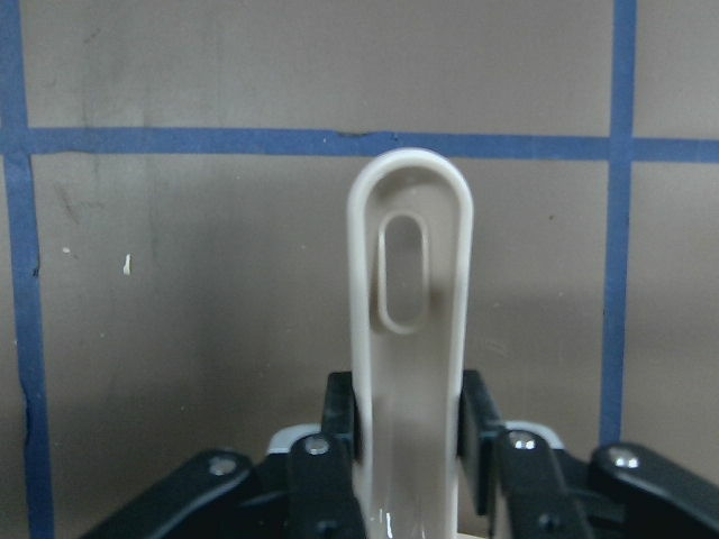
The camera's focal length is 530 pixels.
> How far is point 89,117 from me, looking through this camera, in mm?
~200 millimetres
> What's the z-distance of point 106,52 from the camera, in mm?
~198 millimetres
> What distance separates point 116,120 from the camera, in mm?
~201 millimetres
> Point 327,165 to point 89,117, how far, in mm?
~92 millimetres
